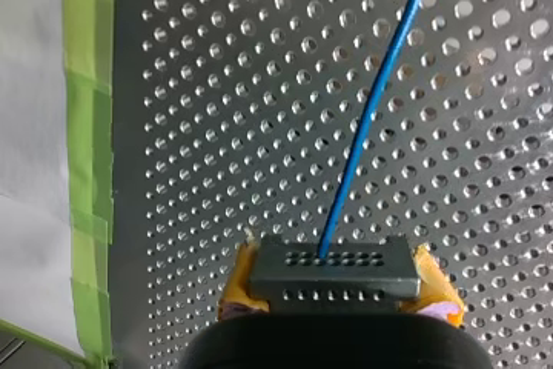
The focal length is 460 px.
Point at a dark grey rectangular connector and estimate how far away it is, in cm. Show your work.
Location: (358, 280)
Edge pixels: (251, 275), (417, 275)
Apparent size = 417 − 251 = 166 px
Actual size ≈ 4.2 cm
Depth = focal length × actual size ÷ apparent size = 460 × 4.2 ÷ 166 = 11.6 cm
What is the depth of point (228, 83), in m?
0.31
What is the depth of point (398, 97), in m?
0.28
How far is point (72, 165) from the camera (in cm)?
38.4
